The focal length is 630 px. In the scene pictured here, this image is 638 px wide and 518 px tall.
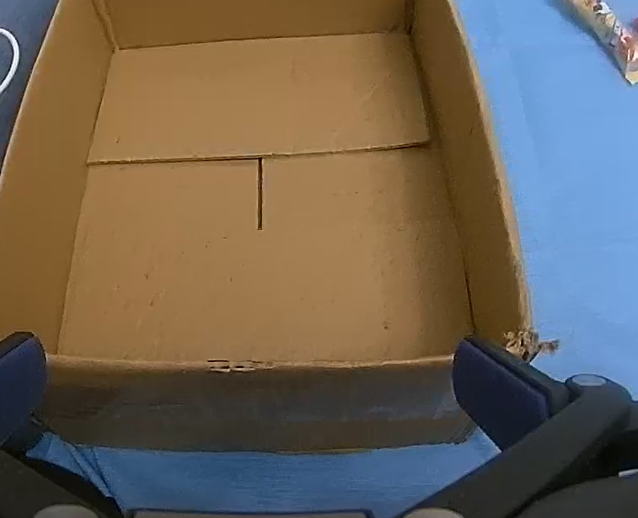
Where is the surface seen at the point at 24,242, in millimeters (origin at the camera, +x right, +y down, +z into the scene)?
(-176, -7, 346)

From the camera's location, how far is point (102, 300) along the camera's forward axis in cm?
39.9

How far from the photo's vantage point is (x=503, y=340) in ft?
1.009

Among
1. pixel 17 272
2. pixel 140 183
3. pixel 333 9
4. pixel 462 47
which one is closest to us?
pixel 17 272

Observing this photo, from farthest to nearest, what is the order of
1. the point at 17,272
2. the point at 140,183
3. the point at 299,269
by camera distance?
the point at 140,183, the point at 299,269, the point at 17,272

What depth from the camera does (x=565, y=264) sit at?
42.4 cm

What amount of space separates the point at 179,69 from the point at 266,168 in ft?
0.431

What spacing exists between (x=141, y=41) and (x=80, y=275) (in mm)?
224

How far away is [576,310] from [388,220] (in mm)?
146

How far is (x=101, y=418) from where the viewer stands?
0.331 meters

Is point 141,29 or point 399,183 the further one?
point 141,29

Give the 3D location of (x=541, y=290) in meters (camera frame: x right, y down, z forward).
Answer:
(0.155, 0.024, 0.417)

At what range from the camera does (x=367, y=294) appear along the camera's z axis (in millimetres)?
398

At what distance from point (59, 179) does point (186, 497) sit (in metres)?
0.227

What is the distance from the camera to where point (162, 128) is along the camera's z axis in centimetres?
46.7

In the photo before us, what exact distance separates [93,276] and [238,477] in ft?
0.542

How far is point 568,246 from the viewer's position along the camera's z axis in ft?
1.413

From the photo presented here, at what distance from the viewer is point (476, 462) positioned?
1.198ft

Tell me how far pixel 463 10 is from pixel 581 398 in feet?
1.774

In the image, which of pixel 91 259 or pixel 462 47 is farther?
pixel 91 259

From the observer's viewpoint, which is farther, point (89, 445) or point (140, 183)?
point (140, 183)

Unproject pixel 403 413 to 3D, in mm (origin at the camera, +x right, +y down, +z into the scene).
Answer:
(45, 82, 323)

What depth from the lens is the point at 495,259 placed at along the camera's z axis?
321mm
